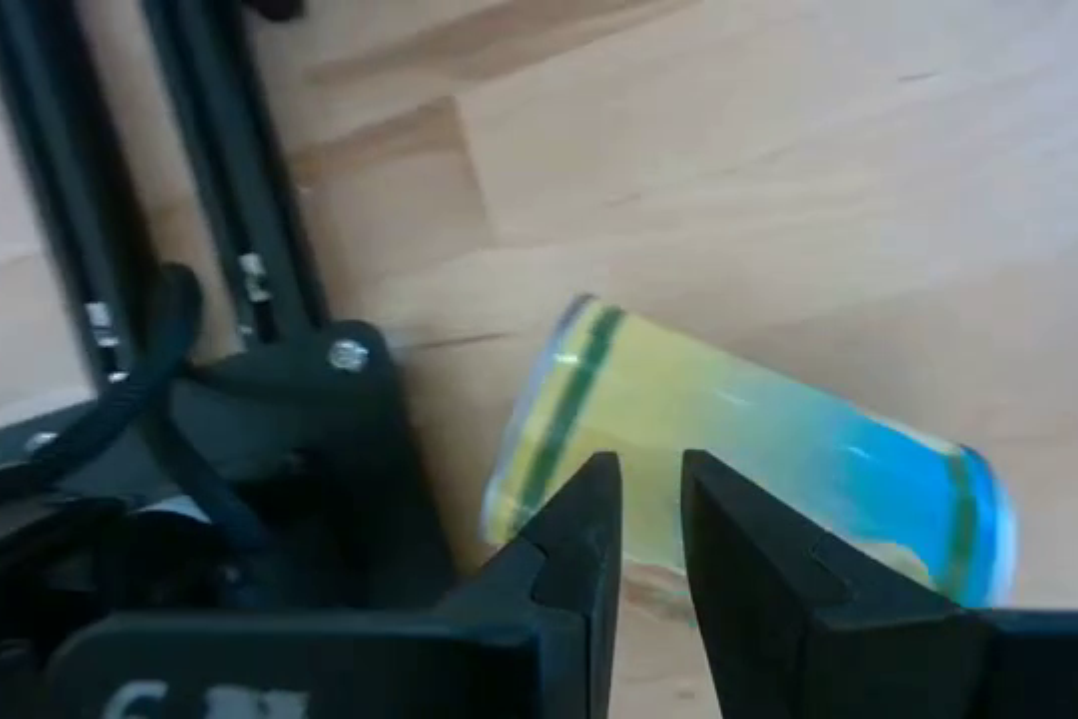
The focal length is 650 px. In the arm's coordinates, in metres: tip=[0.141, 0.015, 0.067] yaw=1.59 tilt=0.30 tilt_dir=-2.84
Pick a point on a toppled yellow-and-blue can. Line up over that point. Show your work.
Toppled yellow-and-blue can: pixel (757, 428)
Where the gripper would land: (642, 450)
Error right in the image ≈ 0.024 m
Error up in the image ≈ 0.004 m
Image right, in the arm's axes = (cos(yaw), sin(yaw)) = (cos(1.59), sin(1.59)) = (-0.019, 1.000)
Image up, in the arm's axes = (-sin(yaw), cos(yaw)) = (-1.000, -0.019)
Move = error right × image right + error up × image up = 0.024 × (-0.019, 1.000) + 0.004 × (-1.000, -0.019) = (-0.004, 0.024) m
Goal = tip + move = (0.141, 0.015) + (-0.004, 0.024) = (0.137, 0.039) m
Distance to move = √((-0.004)² + 0.024²) = 0.024 m
Lined up already (within 0.02 m)? 0.024 ≥ 0.02, so no
